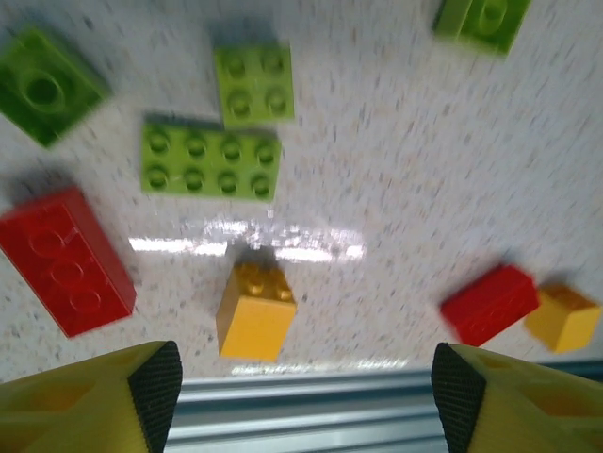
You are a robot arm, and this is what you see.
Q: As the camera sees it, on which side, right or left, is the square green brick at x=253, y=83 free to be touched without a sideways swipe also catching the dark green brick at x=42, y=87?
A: right
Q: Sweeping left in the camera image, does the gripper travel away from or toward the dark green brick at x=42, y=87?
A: toward
